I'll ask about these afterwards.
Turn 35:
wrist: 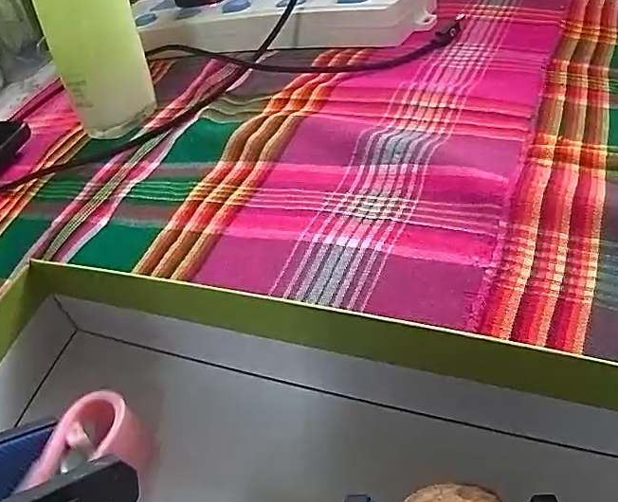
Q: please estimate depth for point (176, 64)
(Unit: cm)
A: 36.8 cm
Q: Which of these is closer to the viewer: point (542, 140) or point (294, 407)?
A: point (294, 407)
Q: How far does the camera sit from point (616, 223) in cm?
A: 17.4 cm
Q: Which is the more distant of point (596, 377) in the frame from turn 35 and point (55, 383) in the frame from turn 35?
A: point (55, 383) in the frame from turn 35
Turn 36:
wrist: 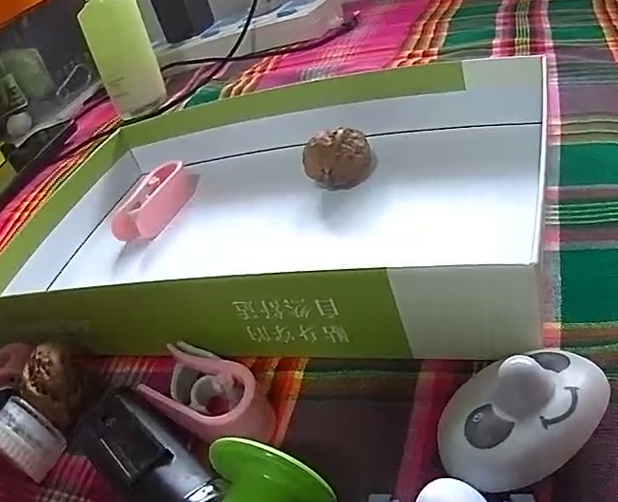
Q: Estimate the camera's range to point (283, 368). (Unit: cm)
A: 18.2 cm
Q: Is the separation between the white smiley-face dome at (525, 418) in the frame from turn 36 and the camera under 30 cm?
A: yep
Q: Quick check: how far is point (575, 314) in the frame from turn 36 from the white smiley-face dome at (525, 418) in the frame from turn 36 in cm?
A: 5.7 cm
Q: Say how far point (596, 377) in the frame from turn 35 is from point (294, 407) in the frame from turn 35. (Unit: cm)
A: 8.0 cm
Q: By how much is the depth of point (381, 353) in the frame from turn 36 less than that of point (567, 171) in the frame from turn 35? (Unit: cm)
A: 3.1 cm
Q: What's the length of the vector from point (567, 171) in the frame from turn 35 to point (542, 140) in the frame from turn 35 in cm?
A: 2.4 cm
